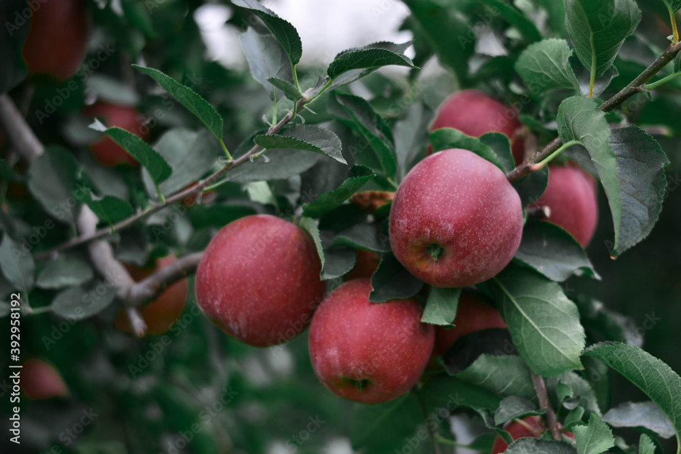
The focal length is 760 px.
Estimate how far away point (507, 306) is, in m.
0.464
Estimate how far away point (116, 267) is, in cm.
60.6
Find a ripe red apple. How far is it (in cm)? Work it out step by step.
Position in the image: (455, 220)
Edges: (440, 286), (470, 152)
Size in the image = √((470 − 440)² + (286 − 152)²) = 137 px
Actual size ≈ 7.8 cm
Depth = focal length × actual size / size in the image = 760 × 7.8 / 137 = 43.3 cm
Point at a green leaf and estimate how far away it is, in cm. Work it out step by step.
Position in the image: (637, 184)
Edges: (633, 245), (639, 128)
Size in the image = √((639 − 633)² + (245 − 128)²) = 117 px
Actual size ≈ 6.0 cm
Depth = focal length × actual size / size in the image = 760 × 6.0 / 117 = 39.0 cm
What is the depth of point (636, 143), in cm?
39.9
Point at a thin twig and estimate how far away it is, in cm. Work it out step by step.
Position in the image: (546, 405)
Edges: (533, 372), (558, 440)
Size in the image = √((558 − 533)² + (440 − 372)²) = 72 px
Actual size ≈ 4.2 cm
Depth = focal length × actual size / size in the image = 760 × 4.2 / 72 = 44.3 cm
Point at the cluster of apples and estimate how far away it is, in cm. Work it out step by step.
Position in the image: (427, 243)
Edges: (236, 338), (579, 169)
Size in the image = √((579 − 236)² + (338 − 169)²) = 382 px
Actual size ≈ 23.3 cm
Depth = focal length × actual size / size in the image = 760 × 23.3 / 382 = 46.4 cm
